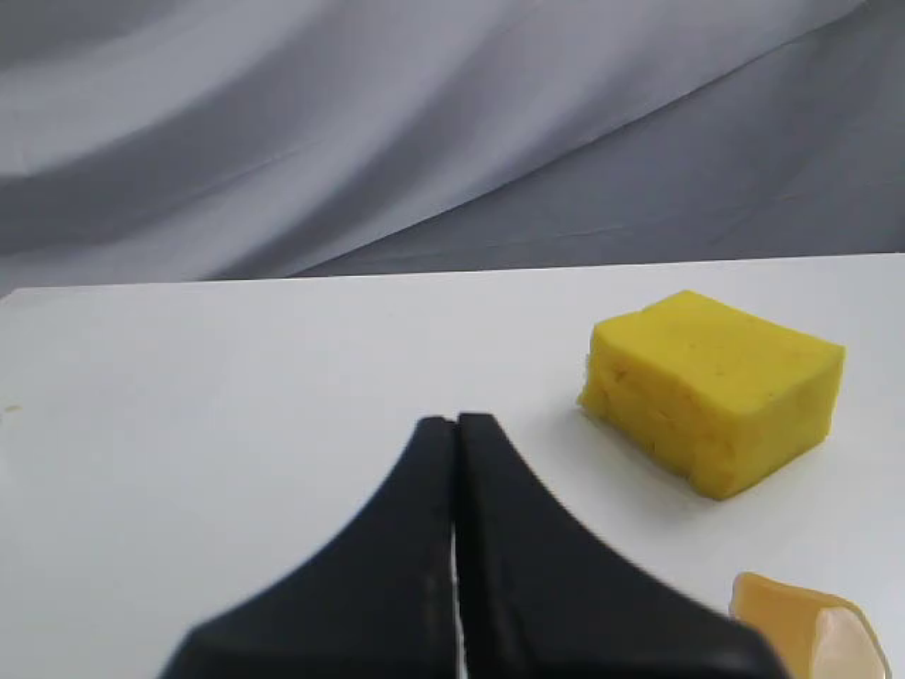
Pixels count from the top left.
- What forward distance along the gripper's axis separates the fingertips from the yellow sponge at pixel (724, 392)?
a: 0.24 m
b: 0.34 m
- a: 0.24 m
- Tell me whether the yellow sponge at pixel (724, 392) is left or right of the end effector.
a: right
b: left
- a: right
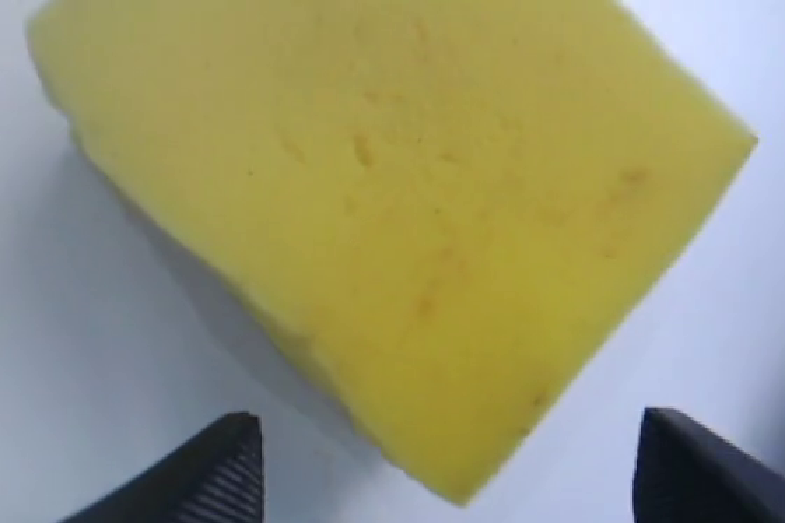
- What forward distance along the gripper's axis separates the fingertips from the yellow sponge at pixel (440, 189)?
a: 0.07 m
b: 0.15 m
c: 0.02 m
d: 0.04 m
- d: 0.04 m
